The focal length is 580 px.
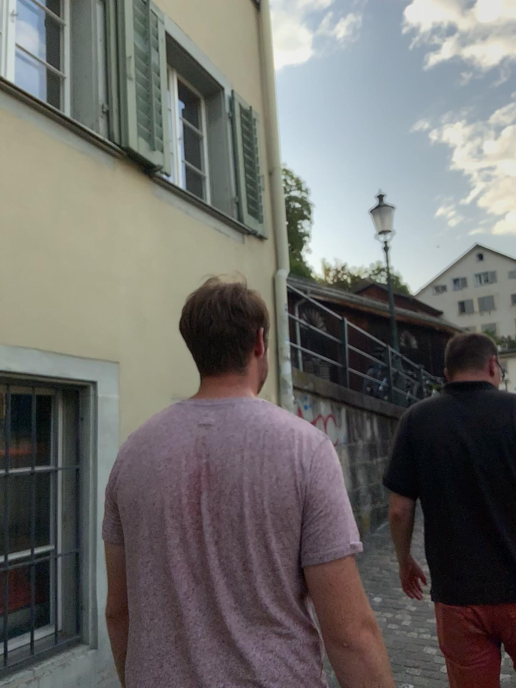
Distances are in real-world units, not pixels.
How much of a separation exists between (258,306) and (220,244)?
134 inches

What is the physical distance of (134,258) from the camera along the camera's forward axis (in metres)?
3.53

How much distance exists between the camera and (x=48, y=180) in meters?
2.96

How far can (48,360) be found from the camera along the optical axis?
2787 millimetres

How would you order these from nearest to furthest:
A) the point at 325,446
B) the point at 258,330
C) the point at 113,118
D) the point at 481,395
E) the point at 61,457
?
the point at 325,446, the point at 258,330, the point at 481,395, the point at 61,457, the point at 113,118

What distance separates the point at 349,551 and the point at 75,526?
7.97 feet

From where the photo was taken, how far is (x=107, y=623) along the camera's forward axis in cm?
114

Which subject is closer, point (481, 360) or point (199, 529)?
point (199, 529)

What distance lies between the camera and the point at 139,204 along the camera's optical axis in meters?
3.63

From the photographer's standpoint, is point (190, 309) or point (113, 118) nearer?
point (190, 309)

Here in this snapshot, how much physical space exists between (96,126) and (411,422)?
260 centimetres

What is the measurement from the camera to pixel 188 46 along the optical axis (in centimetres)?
438

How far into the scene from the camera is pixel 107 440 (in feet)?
10.0

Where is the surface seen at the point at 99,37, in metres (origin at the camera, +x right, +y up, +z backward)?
(-0.96, 1.83, -3.48)

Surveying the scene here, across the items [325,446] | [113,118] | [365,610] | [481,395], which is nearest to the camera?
[365,610]

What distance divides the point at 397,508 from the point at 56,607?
1947 mm

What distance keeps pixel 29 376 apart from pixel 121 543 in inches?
79.1

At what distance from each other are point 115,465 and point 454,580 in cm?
117

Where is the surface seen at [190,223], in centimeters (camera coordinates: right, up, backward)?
(-49, 85, -416)

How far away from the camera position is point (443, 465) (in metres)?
1.83

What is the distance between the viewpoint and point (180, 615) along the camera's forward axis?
3.26ft

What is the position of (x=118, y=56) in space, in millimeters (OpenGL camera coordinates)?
(-846, 1717, -3484)

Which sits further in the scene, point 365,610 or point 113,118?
point 113,118
